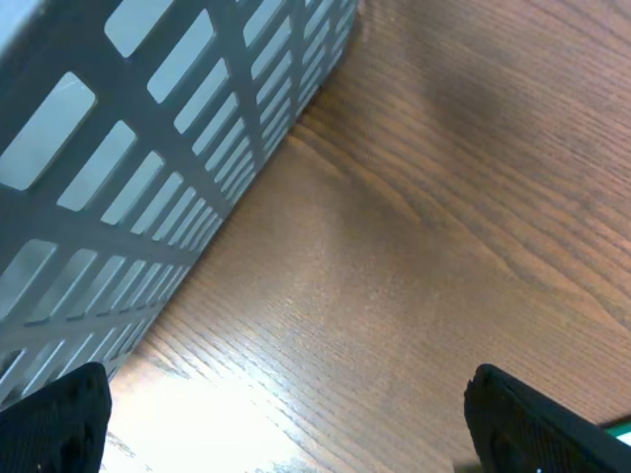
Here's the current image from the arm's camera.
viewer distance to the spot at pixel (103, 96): 0.107 m
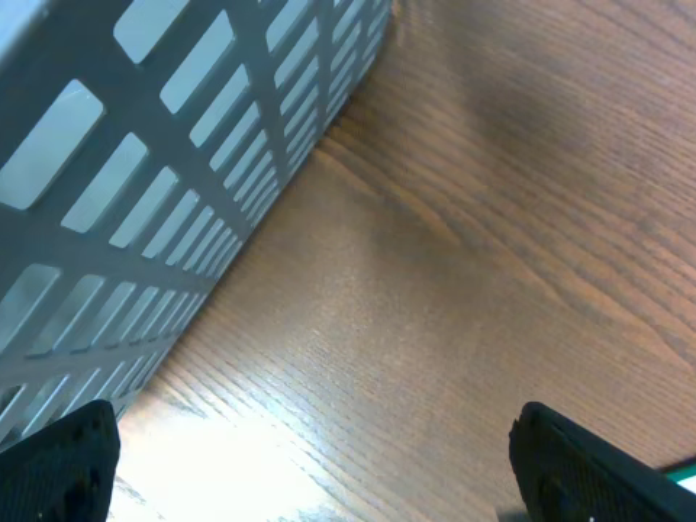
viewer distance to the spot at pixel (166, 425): 0.297 m
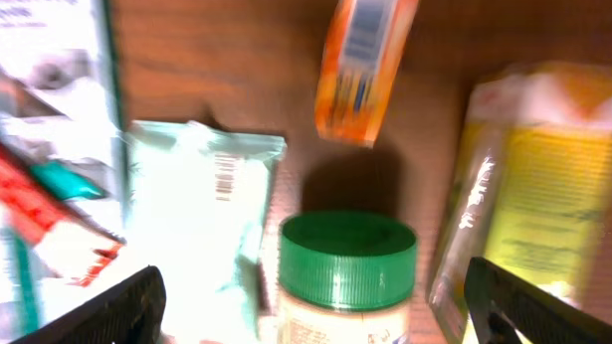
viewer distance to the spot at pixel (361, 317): 0.125 m
